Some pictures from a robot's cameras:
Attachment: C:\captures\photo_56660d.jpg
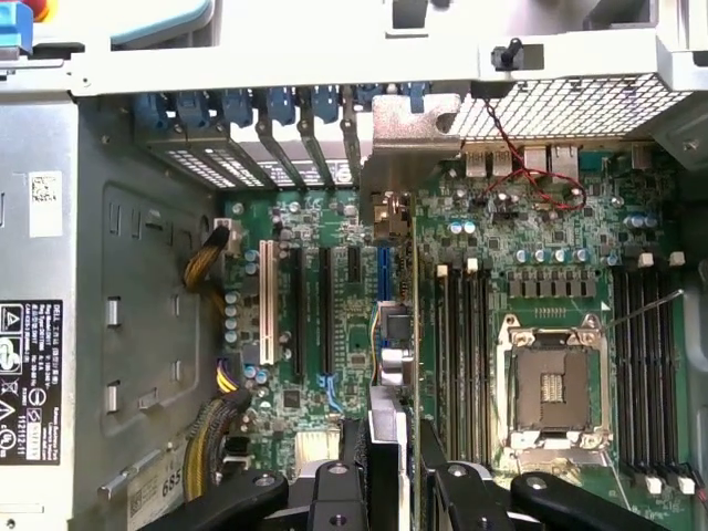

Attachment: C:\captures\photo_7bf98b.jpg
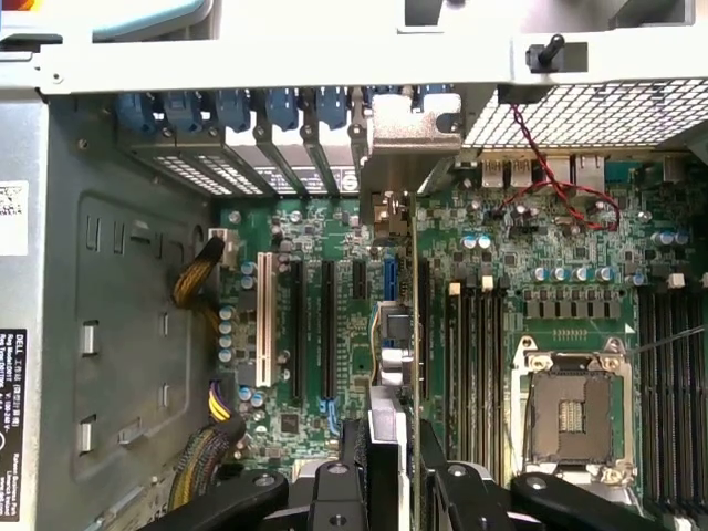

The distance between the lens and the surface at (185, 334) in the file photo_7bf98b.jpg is 261 mm.
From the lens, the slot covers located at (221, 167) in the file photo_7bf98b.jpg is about 222 mm away.
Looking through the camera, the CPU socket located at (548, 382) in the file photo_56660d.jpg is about 301 mm away.
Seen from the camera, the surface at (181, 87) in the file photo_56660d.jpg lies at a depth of 167 mm.
